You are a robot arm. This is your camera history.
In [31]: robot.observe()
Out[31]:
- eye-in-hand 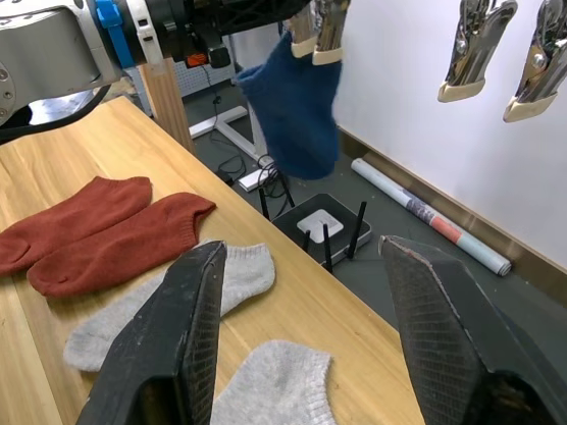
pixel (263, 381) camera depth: 28.8 cm.
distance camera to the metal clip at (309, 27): 27.4 cm.
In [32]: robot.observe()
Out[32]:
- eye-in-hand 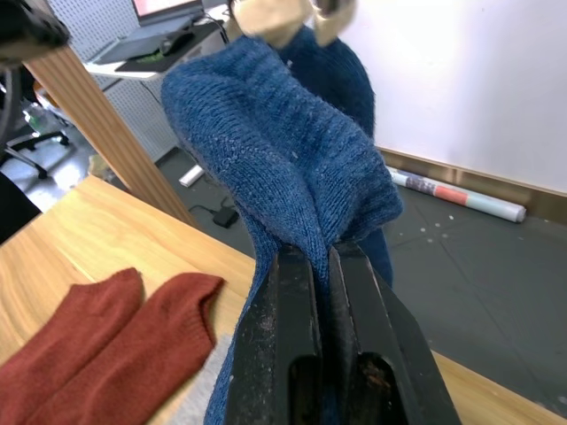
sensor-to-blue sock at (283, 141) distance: 11.3 cm.
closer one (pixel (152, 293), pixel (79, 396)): Pixel (79, 396).
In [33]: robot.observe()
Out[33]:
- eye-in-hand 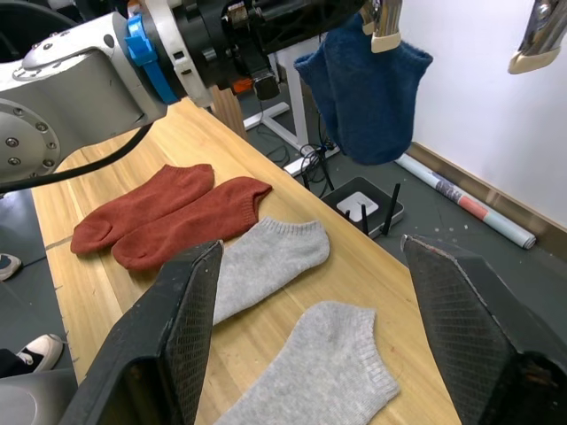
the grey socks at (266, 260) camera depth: 34.0 cm.
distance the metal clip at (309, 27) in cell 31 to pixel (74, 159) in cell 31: 40.0 cm.
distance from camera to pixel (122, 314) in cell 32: 29.2 cm.
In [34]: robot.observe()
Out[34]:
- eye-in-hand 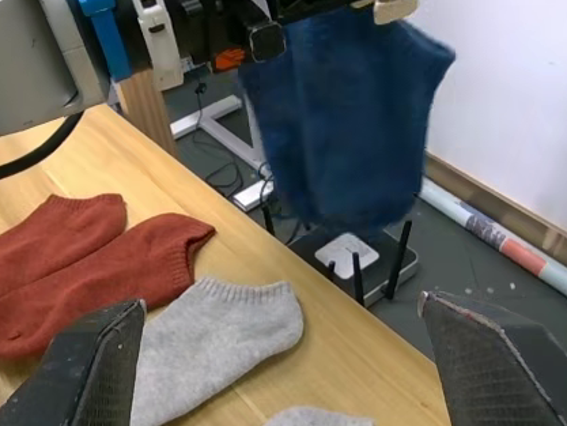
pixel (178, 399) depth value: 30.3 cm.
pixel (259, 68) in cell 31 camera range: 31.4 cm.
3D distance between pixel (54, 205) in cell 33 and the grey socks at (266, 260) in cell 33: 33.9 cm.
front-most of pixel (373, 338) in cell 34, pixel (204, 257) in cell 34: Pixel (373, 338) in cell 34.
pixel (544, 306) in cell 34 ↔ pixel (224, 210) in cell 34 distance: 90.3 cm.
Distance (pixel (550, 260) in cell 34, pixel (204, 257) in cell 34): 94.0 cm.
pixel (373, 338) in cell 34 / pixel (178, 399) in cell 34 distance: 12.4 cm.
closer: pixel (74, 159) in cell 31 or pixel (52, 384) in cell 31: Pixel (52, 384) in cell 31.
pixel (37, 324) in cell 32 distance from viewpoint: 33.0 cm.
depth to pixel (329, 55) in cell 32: 14.0 cm.
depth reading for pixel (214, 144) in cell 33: 51.6 cm.
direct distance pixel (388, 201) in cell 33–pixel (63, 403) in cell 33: 102.1 cm.
